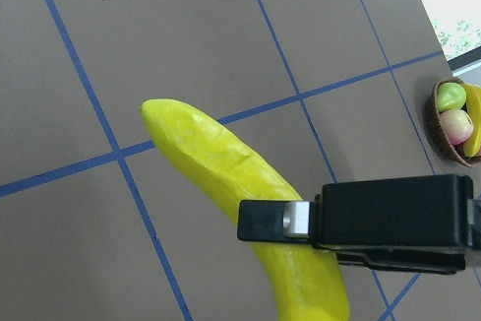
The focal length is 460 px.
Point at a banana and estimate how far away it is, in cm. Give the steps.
Position in the image: (475, 101)
Edge pixels: (474, 85), (475, 154)
Apparent size = sqrt((475 - 474)**2 + (154 - 85)**2) = 69 px
Actual size ~ 17.1 cm
Depth = focal length * actual size / apparent size = 460 * 17.1 / 69 = 114.0 cm
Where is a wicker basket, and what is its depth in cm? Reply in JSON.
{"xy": [450, 152], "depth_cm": 109.9}
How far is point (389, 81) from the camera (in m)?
1.03
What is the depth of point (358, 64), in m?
0.95
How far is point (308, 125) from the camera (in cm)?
77.5
